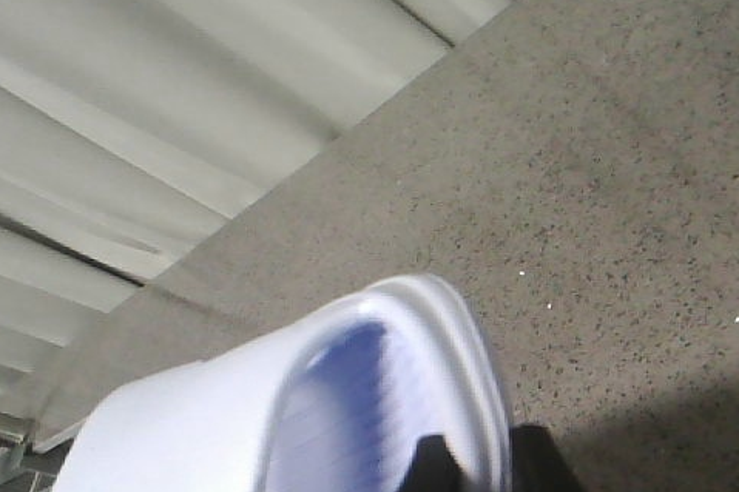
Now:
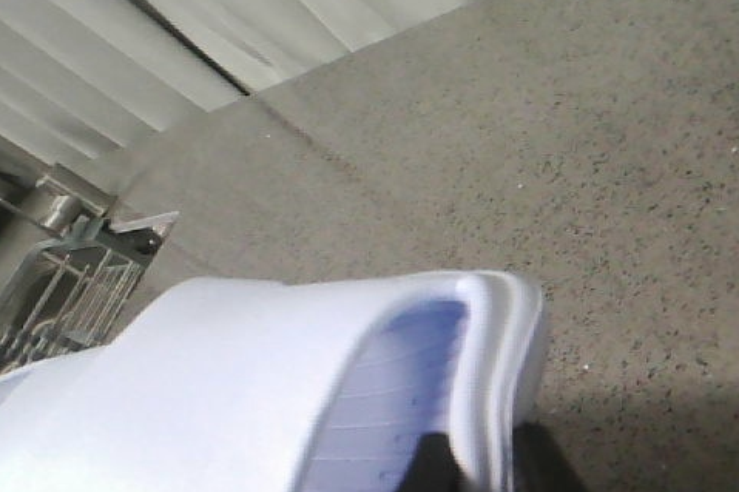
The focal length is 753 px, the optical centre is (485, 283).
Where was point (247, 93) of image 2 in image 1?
[142, 284]
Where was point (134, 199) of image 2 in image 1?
[52, 416]
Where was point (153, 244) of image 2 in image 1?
hidden
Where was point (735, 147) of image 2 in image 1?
[554, 195]
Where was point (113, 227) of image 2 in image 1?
[36, 449]
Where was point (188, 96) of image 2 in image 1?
[86, 303]
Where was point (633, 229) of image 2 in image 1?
[497, 281]
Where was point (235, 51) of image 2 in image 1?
[122, 249]
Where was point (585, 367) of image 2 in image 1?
hidden
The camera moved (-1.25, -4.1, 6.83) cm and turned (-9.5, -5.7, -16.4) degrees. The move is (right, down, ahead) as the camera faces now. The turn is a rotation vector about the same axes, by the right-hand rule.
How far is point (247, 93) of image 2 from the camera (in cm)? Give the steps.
In image 1: (142, 284)
Lens distortion: small
Without the rotation = (142, 284) rotated by (9.5, 5.7, 16.4) degrees = (252, 76)
Parallax in y = 76 - 93 = -17 px
Pixels from centre = 76 - 283 = -207 px
Depth = (focal length · move down - pixels from centre · move ahead) / parallax = (753 · (-4.1) - (-207) · 6.83) / (-17) = (-3087.3 - (-1413.81)) / (-17) = -1673.49 / (-17) = 98.4 cm
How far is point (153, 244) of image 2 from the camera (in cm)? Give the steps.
In image 1: hidden, so can't triangulate
Estimated depth ≈ 92.9 cm
